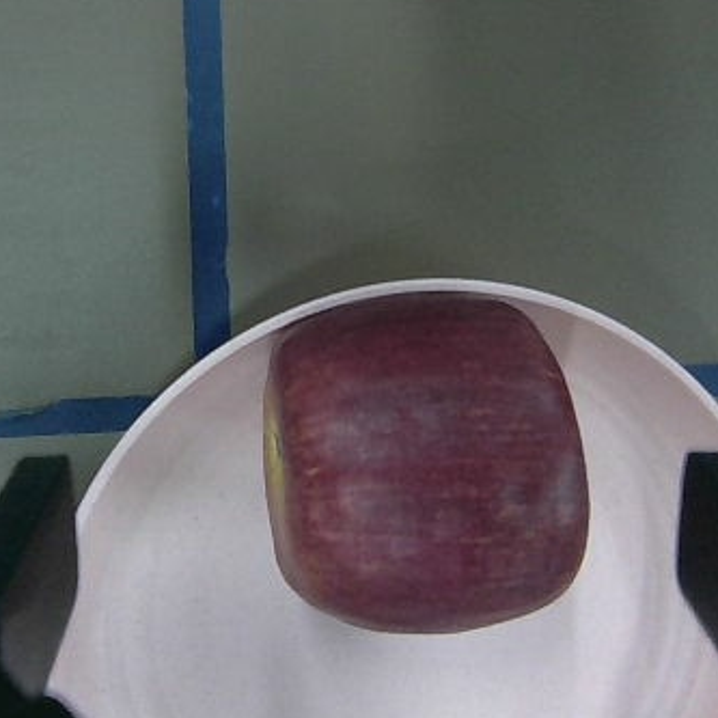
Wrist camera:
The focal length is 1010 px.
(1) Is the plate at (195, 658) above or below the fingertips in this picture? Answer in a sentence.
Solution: The plate at (195, 658) appears below the fingertips in the picture.
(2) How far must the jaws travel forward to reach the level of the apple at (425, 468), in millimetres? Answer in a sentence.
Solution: Along where the gripper points, the separation between its tips and the apple at (425, 468) is 39 mm.
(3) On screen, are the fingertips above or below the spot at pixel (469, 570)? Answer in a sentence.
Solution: The fingertips appear above the spot at pixel (469, 570) in the camera image.
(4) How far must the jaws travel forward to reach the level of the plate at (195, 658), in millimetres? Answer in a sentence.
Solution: Along where the gripper points, the separation between its tips and the plate at (195, 658) is 99 mm.
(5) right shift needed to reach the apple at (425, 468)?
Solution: Yep.
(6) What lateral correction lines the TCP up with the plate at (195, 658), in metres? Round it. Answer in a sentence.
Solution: The side-to-side move that centers the gripper on the plate at (195, 658) is 0.04 m left.
